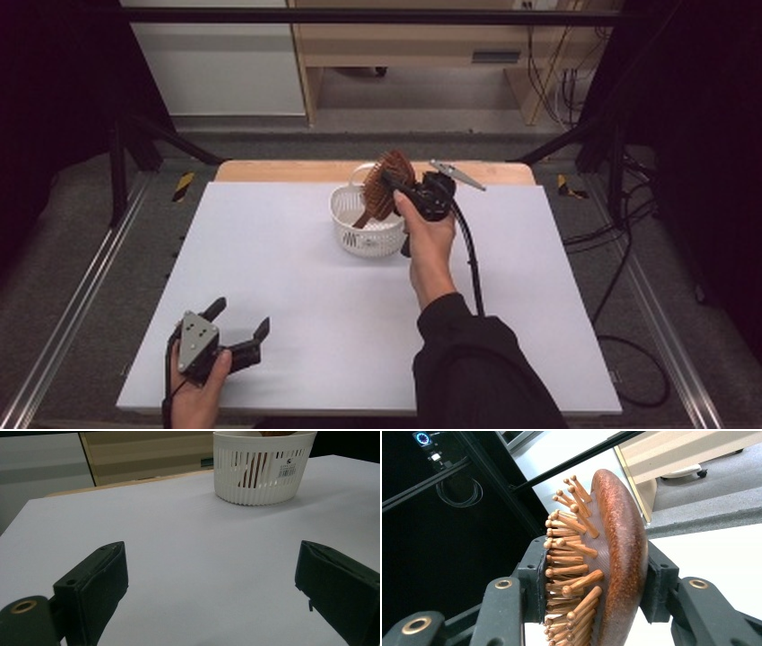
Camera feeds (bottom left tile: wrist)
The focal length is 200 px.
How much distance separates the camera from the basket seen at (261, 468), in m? 0.273 m
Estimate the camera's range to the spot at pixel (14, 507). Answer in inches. 46.1 in
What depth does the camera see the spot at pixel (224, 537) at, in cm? 24.2 cm
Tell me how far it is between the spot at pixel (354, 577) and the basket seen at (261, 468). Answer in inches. 9.5 in
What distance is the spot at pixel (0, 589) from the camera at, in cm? 18.3 cm
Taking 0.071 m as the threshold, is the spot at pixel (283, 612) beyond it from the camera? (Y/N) Y
